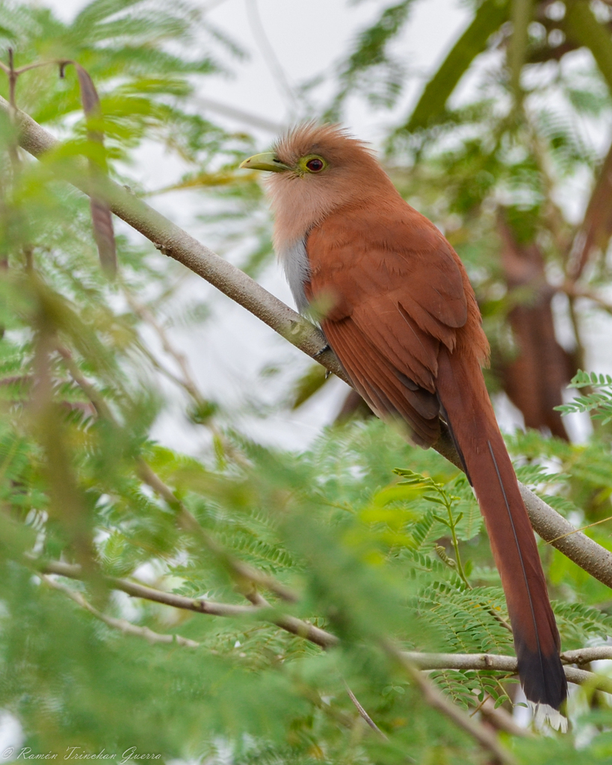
Prompt: Could you estimate how far the bird is from the camera?
A) 129.8cm B) 69.0cm C) 244.1cm D) 36.7cm
Response: B) 69.0cm

Prompt: Point x=94, y=348 is how far from the camera?
A) 62.0cm B) 13.9cm C) 22.8cm D) 37.6cm
Response: D) 37.6cm

Prompt: When you look at this photo, can you tell me which of the two, point x=469, y=385 or point x=54, y=619, is positioned farther away from the camera that took it?
A) point x=54, y=619 B) point x=469, y=385
Response: B) point x=469, y=385

Prompt: From the viewpoint of this shot, is point x=254, y=487 under 50cm away?
A) Yes B) No
Response: A) Yes

Prompt: Tell me how far it is between the bird at x=410, y=347 and point x=94, y=348.
A) 34.0cm B) 67.4cm C) 17.2cm
Response: A) 34.0cm

Prompt: need distance point x=54, y=619 to point x=469, y=385
A) 35.2cm B) 57.8cm
Response: A) 35.2cm

